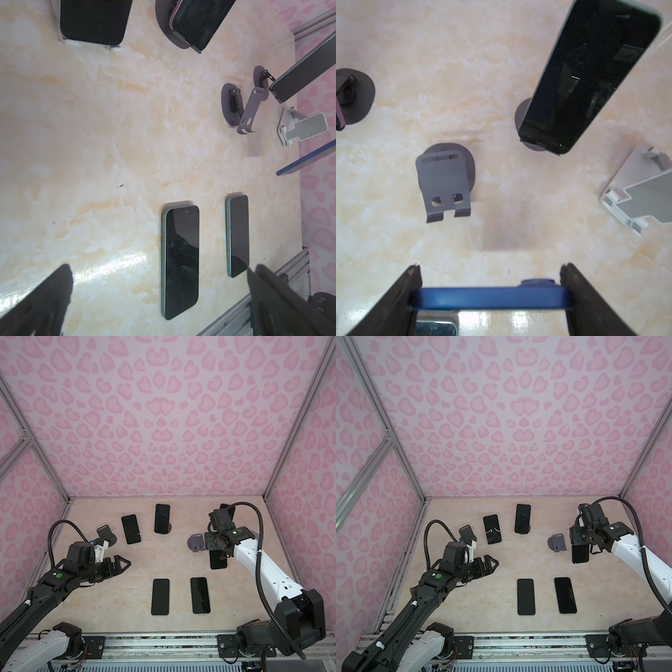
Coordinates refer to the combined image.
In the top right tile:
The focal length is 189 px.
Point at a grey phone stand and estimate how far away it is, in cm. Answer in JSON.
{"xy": [444, 186], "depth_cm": 23.7}
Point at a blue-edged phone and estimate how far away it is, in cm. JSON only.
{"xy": [488, 298], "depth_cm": 7.2}
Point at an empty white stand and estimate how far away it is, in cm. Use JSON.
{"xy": [666, 197], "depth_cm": 21.5}
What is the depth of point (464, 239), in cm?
26.3
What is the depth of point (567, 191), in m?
0.28
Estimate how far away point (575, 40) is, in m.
0.16
